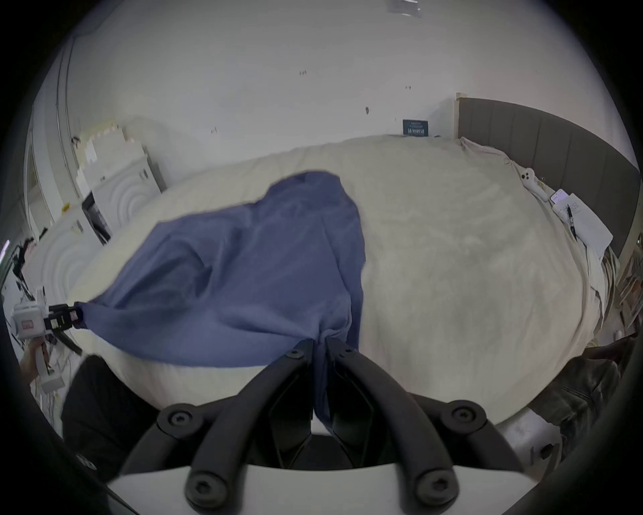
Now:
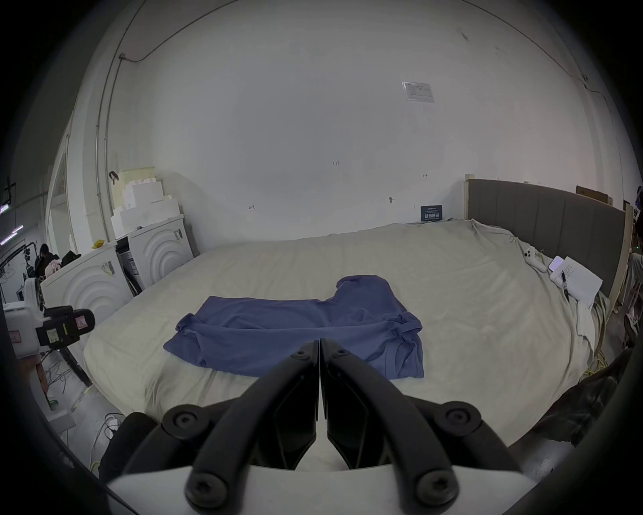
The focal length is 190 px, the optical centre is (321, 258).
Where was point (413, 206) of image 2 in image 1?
[394, 118]
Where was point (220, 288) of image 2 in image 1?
[169, 213]
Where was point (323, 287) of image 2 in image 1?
[265, 191]
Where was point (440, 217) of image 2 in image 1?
[425, 134]
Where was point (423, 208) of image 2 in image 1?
[405, 122]
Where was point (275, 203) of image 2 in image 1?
[238, 122]
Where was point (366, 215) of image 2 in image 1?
[339, 127]
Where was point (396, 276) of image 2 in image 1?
[355, 175]
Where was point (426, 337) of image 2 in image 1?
[377, 239]
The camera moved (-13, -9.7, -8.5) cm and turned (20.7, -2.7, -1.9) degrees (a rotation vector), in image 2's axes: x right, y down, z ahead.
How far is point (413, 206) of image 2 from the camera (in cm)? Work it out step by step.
In image 1: (394, 118)
Lens distortion: too large to triangulate
Depth by eye: about 121.0 cm
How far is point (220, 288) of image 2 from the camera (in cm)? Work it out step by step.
In image 1: (169, 213)
Lens distortion: too large to triangulate
Depth by eye: about 68.4 cm
